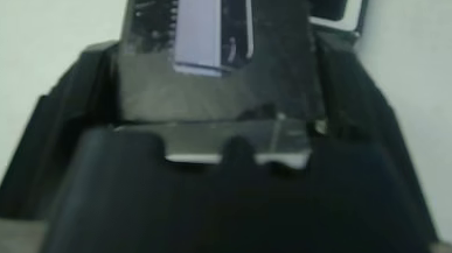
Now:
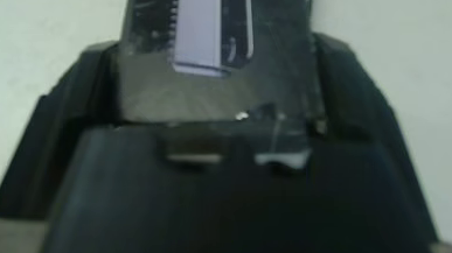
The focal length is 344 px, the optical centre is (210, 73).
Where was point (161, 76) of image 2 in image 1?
moved
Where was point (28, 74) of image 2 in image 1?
hidden
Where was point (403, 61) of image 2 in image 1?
[450, 45]
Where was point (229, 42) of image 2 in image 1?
moved
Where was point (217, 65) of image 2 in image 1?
moved
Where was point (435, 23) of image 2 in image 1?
out of view
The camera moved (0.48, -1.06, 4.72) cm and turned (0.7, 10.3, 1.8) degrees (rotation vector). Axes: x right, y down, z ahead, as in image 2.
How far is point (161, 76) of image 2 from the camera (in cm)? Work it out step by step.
Match in image 1: it moved, so can't triangulate
Depth ≈ 8.9 cm
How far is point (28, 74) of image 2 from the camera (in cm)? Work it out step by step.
Match in image 1: hidden, so can't triangulate
Depth ≈ 14.1 cm
